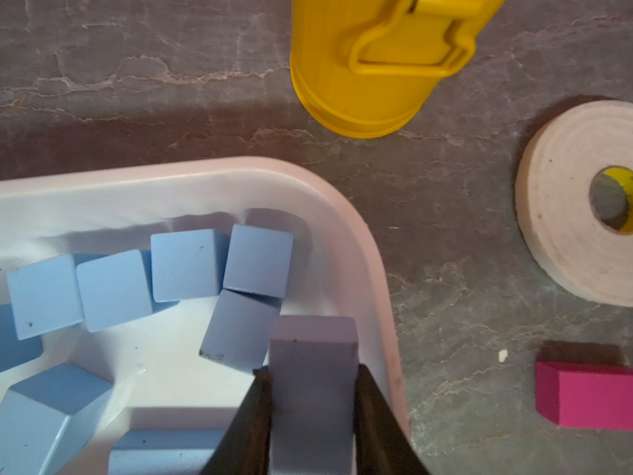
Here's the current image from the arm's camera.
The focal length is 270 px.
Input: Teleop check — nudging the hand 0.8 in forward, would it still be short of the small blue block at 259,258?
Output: yep
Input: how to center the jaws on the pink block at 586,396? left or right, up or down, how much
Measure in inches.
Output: Shift 6.1 in to the right and 2.2 in down.
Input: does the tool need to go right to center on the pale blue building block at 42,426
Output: nope
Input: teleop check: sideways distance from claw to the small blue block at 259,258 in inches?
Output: About 1.0 in to the left.
